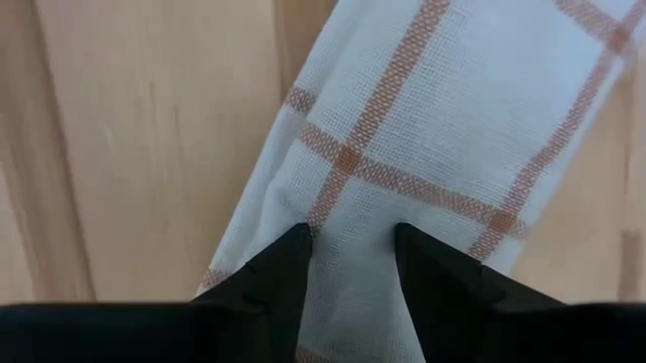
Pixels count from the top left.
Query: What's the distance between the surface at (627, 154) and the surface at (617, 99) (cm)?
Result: 2.2 cm or so.
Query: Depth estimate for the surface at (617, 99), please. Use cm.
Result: Estimated at 12.1 cm.
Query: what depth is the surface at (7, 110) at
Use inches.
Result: It's about 3.8 in away.
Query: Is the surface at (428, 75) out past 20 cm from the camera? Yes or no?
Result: no
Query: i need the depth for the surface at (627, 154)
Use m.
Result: Maybe 0.126 m.
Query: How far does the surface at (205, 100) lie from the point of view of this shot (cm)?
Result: Maybe 10.4 cm.
